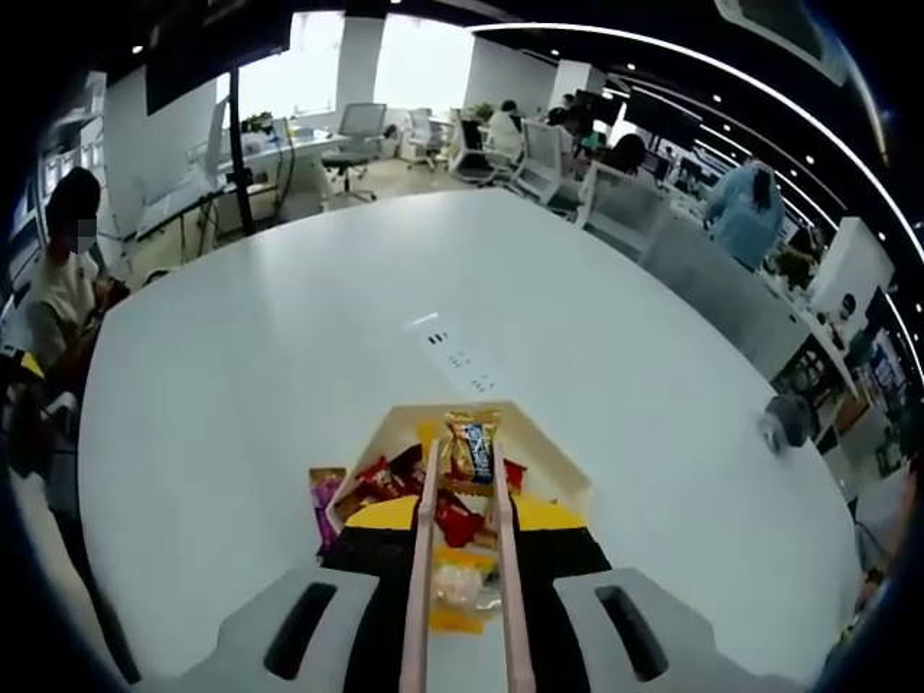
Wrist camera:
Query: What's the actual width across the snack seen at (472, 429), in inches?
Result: Around 0.8 in, I'd say.
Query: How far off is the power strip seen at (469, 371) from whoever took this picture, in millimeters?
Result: Roughly 350 mm from the viewpoint.
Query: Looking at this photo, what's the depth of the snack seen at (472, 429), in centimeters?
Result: 14.3 cm or so.
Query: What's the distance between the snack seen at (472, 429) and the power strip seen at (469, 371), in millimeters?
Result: Around 208 mm.
